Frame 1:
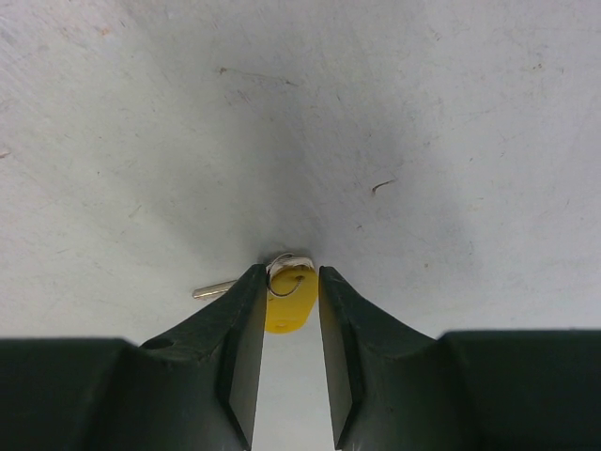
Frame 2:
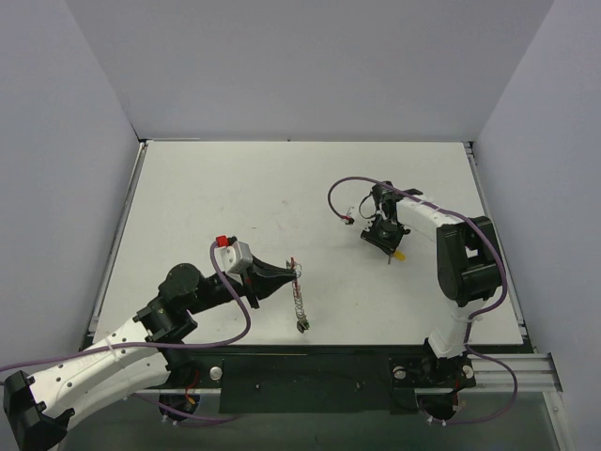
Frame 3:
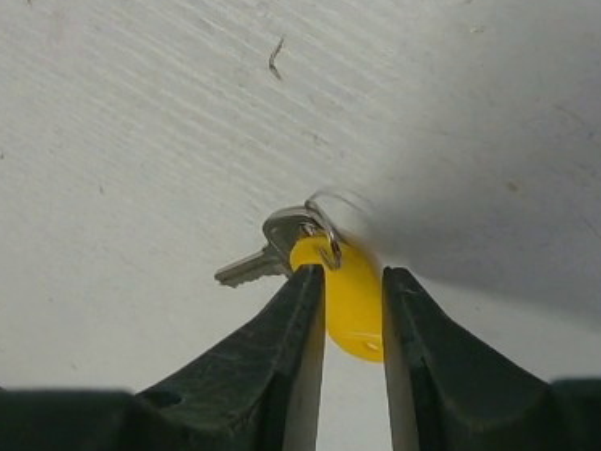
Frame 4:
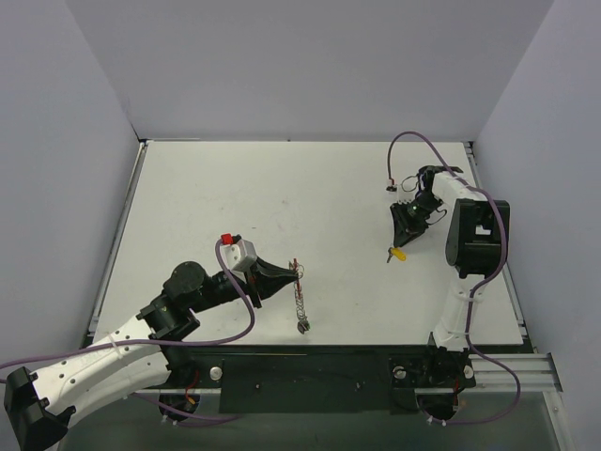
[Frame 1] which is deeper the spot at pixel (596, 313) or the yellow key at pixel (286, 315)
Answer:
The spot at pixel (596, 313)
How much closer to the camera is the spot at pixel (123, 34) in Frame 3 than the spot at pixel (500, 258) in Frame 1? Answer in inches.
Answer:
1.0 inches
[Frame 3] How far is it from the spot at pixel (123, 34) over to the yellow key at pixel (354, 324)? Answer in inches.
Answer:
3.5 inches
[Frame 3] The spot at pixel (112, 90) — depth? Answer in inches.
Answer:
6.3 inches
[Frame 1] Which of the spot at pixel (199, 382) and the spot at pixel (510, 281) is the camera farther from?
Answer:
The spot at pixel (510, 281)
